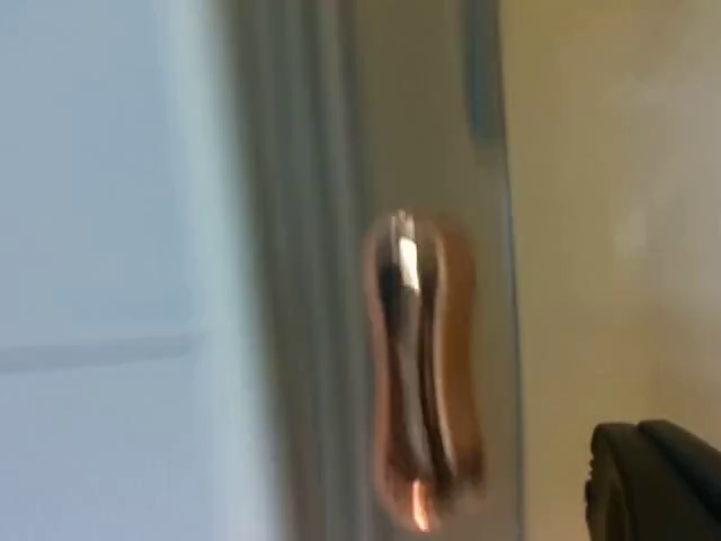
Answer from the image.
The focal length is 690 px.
**Question:** Quick one: depth of pixel column 229, row 123?
**Answer:** I'd estimate 422 millimeters.

**Question:** i need the depth for pixel column 216, row 425
**Answer:** 428 millimeters, roughly.

**Question:** Is pixel column 651, row 317 in front of pixel column 204, row 157, as seen from the camera? (Y/N)
**Answer:** Y

**Question:** distance camera pixel column 604, row 358
**Answer:** I'd estimate 362 millimeters.

**Question:** What's the distance to pixel column 239, row 321 from the camera position?
**Answer:** Close to 433 millimeters.

**Question:** How far does pixel column 204, row 157 sit from pixel column 229, row 123?
**Answer:** It's about 27 millimeters.

**Question:** Need depth of pixel column 109, row 166 from the camera.
**Answer:** About 386 millimeters.

